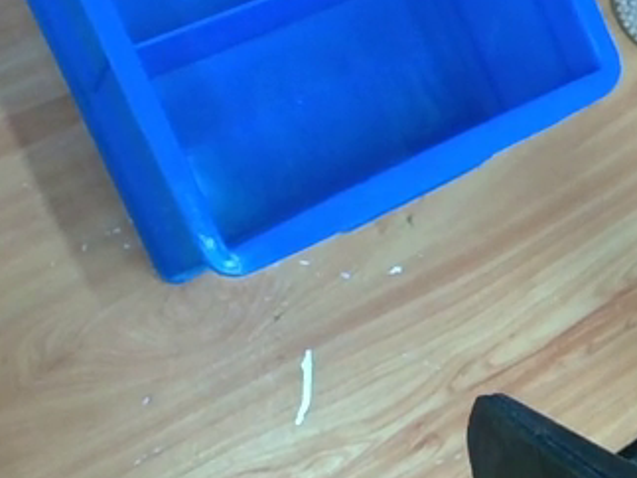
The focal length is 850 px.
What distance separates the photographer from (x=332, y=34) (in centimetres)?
41.0

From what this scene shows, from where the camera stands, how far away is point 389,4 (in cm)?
42.4

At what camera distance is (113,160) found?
347 mm

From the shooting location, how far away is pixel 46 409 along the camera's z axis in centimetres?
33.8

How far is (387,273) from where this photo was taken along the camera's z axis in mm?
410

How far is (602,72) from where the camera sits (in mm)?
365

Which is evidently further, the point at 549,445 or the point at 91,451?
the point at 91,451

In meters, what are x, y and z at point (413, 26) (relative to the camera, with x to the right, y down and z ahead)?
(0.044, -0.102, 0.427)

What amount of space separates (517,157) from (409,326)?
107mm

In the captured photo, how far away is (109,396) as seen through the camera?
0.349 metres

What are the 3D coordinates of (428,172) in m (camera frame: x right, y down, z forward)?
(0.040, -0.024, 0.328)

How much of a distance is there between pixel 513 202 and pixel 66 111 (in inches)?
8.85

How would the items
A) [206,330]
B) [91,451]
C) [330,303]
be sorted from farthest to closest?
[330,303] → [206,330] → [91,451]

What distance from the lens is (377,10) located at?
0.421m

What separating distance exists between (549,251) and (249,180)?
0.164m

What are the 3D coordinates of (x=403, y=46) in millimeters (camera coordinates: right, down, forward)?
(39, -92, 424)

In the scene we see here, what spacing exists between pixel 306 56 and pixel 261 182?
65mm

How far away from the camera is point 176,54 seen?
0.347 meters

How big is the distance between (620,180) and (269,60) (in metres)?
0.204

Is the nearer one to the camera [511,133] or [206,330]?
[511,133]

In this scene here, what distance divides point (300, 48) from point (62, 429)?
0.202m

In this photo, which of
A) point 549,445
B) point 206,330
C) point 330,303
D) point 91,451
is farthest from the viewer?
point 330,303

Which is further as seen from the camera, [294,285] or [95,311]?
[294,285]
